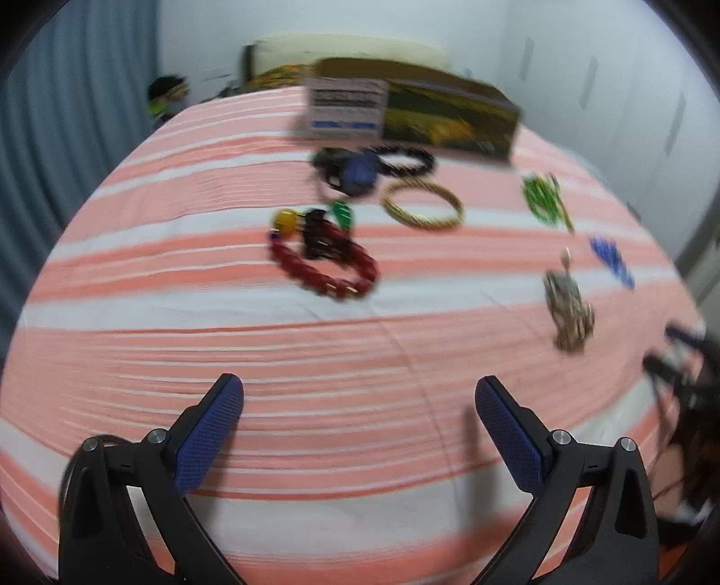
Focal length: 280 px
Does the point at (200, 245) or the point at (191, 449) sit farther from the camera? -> point at (200, 245)
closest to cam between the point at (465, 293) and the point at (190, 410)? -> point at (190, 410)
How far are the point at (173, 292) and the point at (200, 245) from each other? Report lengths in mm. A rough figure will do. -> 42
